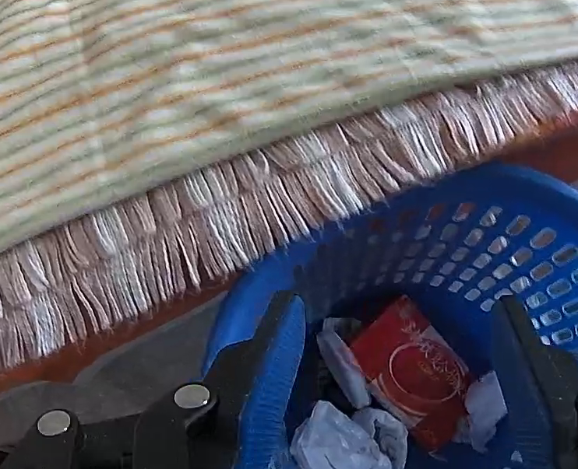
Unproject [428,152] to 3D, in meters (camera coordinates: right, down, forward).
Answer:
(0.053, -0.031, 0.176)

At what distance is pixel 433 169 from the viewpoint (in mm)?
175

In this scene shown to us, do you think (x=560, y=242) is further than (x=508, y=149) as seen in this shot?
Yes

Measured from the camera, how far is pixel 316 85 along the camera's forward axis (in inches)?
7.06

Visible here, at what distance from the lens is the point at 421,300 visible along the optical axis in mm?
422

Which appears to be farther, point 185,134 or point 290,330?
point 185,134

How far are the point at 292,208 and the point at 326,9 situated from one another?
0.091 metres

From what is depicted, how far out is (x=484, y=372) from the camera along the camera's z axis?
408 millimetres

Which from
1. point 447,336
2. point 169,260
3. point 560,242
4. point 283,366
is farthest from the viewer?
point 447,336

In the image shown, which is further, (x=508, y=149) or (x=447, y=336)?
(x=447, y=336)

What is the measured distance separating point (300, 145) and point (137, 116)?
0.065m

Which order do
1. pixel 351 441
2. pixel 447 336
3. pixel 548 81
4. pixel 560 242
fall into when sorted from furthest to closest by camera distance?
pixel 447 336, pixel 351 441, pixel 560 242, pixel 548 81

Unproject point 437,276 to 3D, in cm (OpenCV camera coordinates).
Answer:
(12.0, 3.6, 38.0)

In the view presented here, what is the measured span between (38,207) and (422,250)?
0.259m

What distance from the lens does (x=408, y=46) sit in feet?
0.610

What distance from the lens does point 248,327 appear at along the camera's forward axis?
0.222m

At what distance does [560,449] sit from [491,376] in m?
0.359

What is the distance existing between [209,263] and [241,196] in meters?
0.026

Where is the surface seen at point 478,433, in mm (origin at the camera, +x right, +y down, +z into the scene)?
(158, 182, 377)

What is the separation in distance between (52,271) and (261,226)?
0.267 feet

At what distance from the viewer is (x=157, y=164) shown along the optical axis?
17.0 cm

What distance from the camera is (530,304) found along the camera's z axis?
1.050ft

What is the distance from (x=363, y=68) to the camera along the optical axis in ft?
0.597
